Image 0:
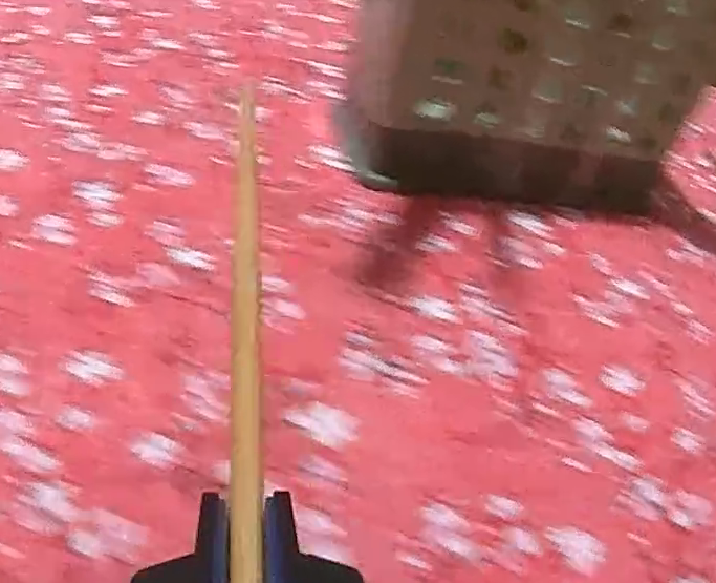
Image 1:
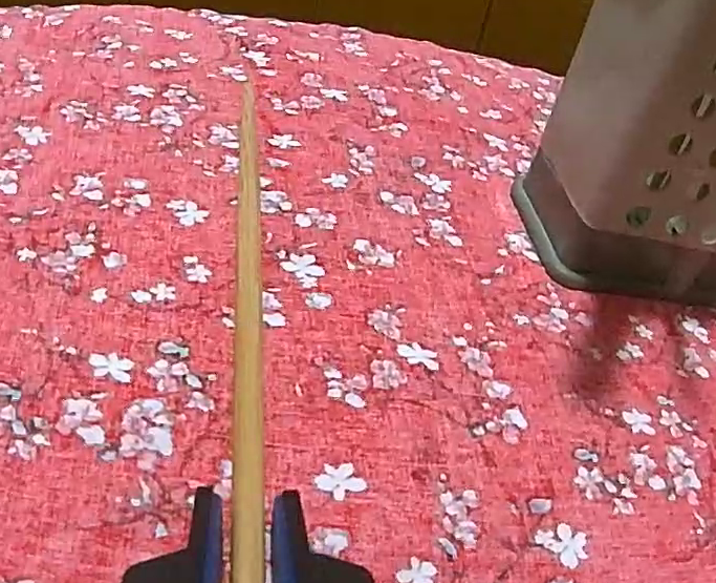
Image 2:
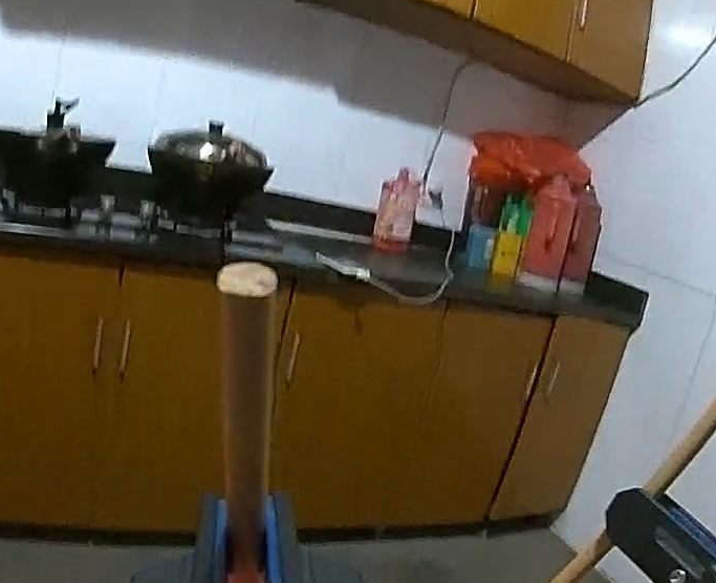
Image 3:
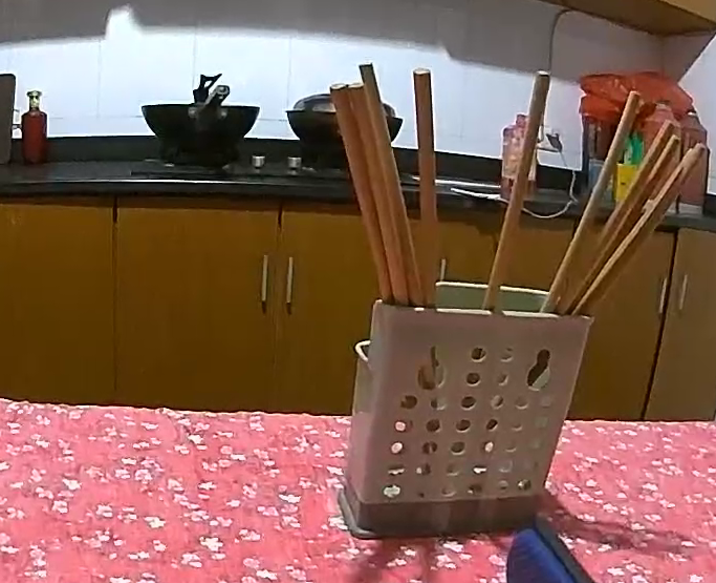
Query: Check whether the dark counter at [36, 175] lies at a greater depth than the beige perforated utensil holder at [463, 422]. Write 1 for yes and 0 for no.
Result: 1
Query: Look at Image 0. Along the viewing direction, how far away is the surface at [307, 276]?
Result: Roughly 18.0 cm.
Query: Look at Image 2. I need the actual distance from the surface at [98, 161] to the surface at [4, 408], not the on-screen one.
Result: ~61.1 cm
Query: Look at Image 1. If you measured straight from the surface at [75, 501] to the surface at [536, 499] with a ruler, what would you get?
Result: About 10.6 cm.
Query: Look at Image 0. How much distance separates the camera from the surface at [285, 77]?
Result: It's about 25.9 cm away.
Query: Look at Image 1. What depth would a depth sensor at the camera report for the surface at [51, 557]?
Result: 10.8 cm or so.
